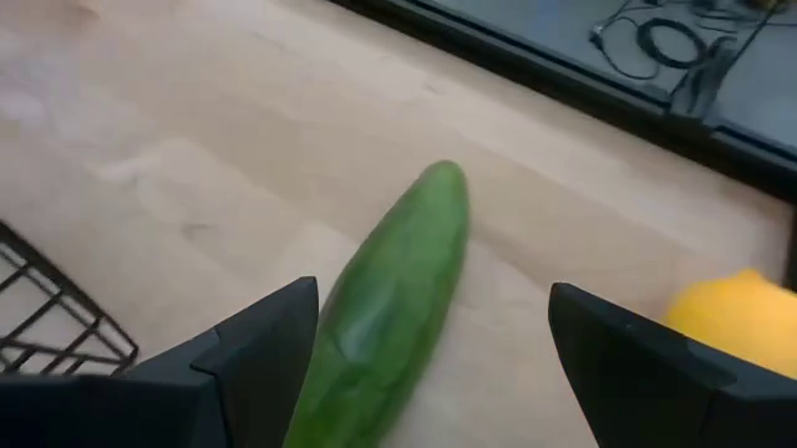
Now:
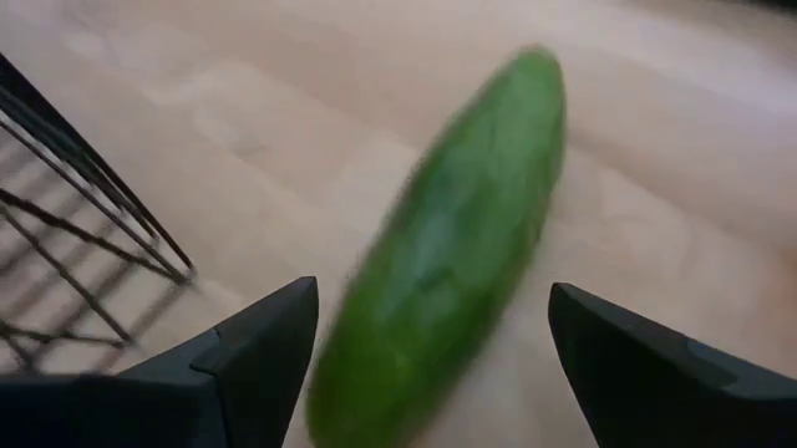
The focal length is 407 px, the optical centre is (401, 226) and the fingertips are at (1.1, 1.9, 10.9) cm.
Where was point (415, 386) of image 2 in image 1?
out of view
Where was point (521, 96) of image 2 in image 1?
[432, 208]
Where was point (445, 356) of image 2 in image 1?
[364, 436]
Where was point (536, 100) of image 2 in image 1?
[443, 212]
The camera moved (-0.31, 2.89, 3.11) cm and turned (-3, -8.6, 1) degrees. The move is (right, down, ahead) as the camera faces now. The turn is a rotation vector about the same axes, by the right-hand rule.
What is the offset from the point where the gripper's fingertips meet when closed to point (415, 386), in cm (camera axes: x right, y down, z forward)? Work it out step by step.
In image 1: out of view, so can't triangulate
Estimated depth ~ 11.0 cm
Right of the camera = (x - centre x) * depth / focal length = (415 - 401) * 11.0 / 407 = 0.4 cm
Down from the camera = (y - centre y) * depth / focal length = (386 - 226) * 11.0 / 407 = 4.3 cm
From the fingertips = (right, down, depth) - fingertips = (0.4, 4.3, 11.0) - (1.1, 1.9, 10.9) = (-0.7, 2.4, 0.1) cm
Would the fingertips close on that exact spot? no
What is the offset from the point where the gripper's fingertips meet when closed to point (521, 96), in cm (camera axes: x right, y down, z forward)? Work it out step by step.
In image 1: (432, 208)
Lens distortion: small
Corrected for the turn = (432, 208) rotated by (3, 8.6, -1) degrees = (494, 185)
Disparity in y = 185 - 96 = 89 px
Pixels from centre = 185 - 226 = -41 px
Depth = (focal length * move down - pixels from centre * move ahead) / disparity = (407 * 2.89 - (-41) * 3.11) / 89 = (1176.23 - (-127.51)) / 89 = 1303.74 / 89 = 14.6 cm
Right of the camera = (x - centre x) * depth / focal length = (521 - 401) * 14.6 / 407 = 4.3 cm
Down from the camera = (y - centre y) * depth / focal length = (96 - 226) * 14.6 / 407 = -4.7 cm
From the fingertips = (right, down, depth) - fingertips = (4.3, -4.7, 14.6) - (1.1, 1.9, 10.9) = (3.2, -6.6, 3.7) cm
Would the fingertips close on that exact spot? no
